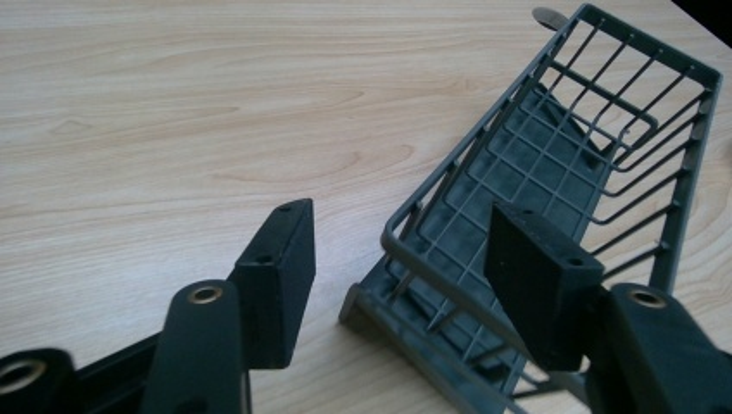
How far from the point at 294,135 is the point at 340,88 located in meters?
0.066

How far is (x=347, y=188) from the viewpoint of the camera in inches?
10.08

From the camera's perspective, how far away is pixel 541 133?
0.305m

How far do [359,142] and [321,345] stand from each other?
14.8 centimetres

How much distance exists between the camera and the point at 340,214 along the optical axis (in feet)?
0.799

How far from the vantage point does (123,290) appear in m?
0.194

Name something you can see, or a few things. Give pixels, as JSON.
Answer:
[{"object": "wire basket", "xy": [555, 192]}]

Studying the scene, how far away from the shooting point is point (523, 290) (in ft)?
0.271

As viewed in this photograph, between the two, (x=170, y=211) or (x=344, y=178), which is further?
(x=344, y=178)

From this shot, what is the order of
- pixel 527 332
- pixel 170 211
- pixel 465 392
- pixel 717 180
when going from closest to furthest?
pixel 527 332, pixel 465 392, pixel 170 211, pixel 717 180

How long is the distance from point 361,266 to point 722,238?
0.978 feet

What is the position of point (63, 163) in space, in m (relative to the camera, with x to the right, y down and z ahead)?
(-0.184, -0.027, 0.225)

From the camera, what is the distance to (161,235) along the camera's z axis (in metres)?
0.213

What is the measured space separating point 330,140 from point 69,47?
204 mm

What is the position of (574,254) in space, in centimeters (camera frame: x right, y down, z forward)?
(4.1, 0.9, 7.3)

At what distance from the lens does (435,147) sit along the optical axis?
0.292m

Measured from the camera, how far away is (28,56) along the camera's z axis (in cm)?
26.3

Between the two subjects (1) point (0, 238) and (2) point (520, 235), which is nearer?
(2) point (520, 235)
